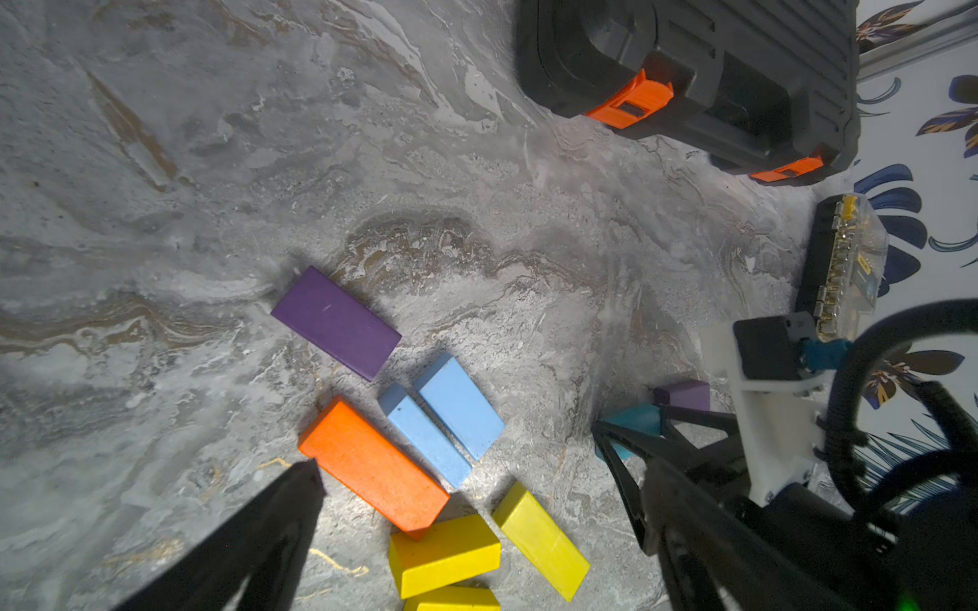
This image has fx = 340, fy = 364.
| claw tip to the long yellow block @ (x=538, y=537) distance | 182 mm |
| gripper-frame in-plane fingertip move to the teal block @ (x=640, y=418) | Right 129 mm, down 126 mm |
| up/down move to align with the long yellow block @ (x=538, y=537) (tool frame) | Down 161 mm |
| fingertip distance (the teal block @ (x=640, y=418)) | 229 mm |
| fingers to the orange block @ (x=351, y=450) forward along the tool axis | 63 mm |
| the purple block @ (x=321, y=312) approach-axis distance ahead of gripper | 88 mm |
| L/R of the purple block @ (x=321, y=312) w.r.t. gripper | Left |
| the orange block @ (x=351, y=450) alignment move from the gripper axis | Left 69 mm, down 64 mm |
